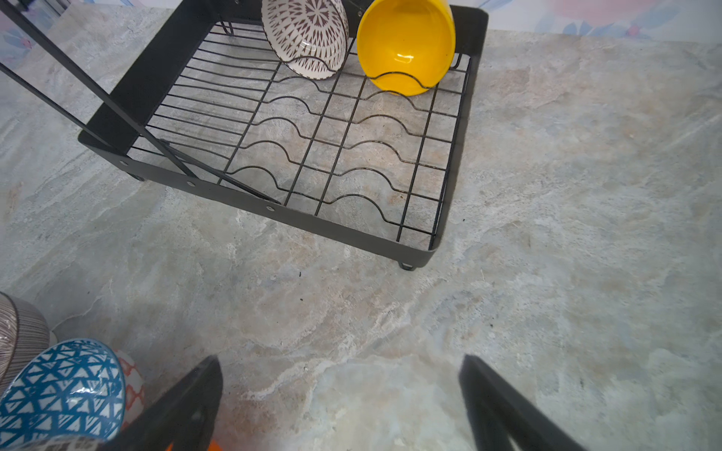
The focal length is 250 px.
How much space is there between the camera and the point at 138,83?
0.32 meters

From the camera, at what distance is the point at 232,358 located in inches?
10.01

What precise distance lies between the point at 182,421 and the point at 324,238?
223 millimetres

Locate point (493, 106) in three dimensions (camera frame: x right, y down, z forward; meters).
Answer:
(0.195, -0.143, 0.323)

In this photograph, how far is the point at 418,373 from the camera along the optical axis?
232 millimetres

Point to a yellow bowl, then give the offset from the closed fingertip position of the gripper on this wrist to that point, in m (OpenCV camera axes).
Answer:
(406,47), offset (0.081, -0.256, 0.216)

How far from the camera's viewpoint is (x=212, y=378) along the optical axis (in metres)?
0.08

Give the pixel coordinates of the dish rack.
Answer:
(331,230)

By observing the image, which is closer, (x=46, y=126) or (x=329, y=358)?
(x=329, y=358)

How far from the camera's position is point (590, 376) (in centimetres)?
21.7

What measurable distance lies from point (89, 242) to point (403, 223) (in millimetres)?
390

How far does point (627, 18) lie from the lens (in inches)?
12.78

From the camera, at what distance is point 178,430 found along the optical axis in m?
0.07

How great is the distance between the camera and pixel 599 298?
236mm

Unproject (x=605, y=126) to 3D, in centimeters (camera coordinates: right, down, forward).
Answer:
(31.0, -10.9, 29.6)

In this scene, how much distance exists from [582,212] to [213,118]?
0.47m

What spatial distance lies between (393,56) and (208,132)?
0.27 meters

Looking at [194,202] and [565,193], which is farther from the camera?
[194,202]

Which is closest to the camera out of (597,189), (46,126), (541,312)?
(541,312)
